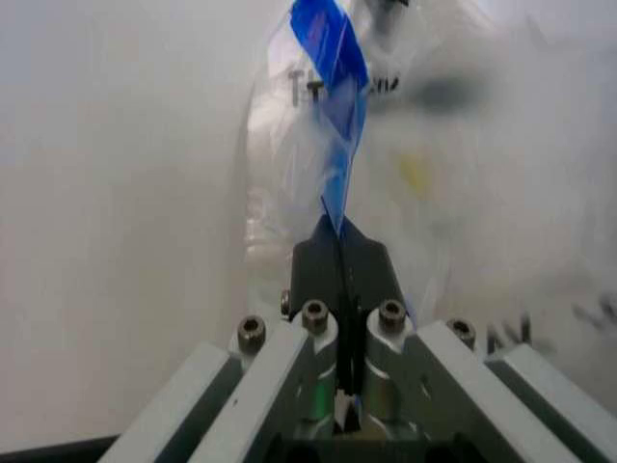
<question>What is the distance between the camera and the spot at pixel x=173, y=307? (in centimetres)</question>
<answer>43cm</answer>
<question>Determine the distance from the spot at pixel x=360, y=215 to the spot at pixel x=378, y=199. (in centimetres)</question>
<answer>3cm</answer>
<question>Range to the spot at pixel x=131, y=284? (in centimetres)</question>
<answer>41cm</answer>
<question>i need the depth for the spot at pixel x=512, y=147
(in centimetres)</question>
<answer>46cm</answer>
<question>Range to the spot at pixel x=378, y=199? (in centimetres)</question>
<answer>41cm</answer>
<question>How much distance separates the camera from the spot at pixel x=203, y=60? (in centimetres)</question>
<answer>35cm</answer>
